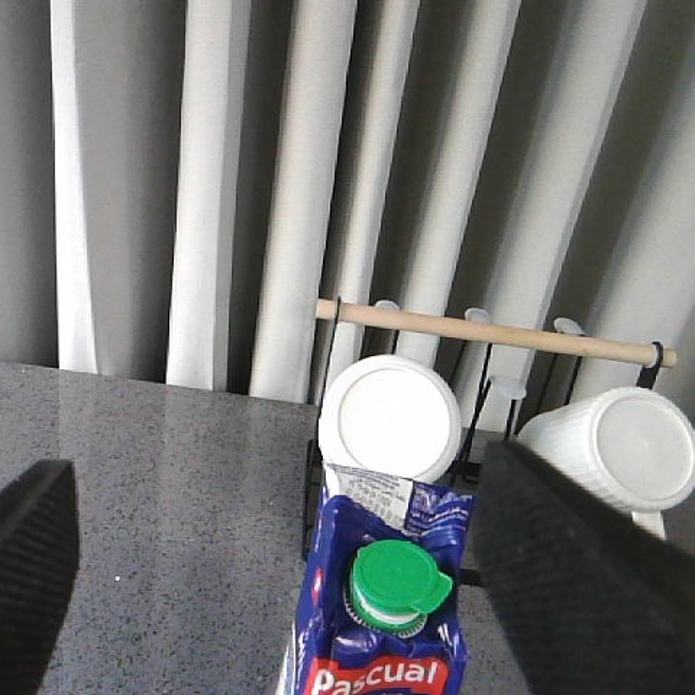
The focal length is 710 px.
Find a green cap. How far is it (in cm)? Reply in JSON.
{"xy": [400, 585], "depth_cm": 24.8}
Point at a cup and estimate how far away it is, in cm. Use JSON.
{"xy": [624, 442], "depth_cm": 42.9}
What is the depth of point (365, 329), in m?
0.623
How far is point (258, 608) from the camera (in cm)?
47.0
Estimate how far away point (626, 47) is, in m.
0.505
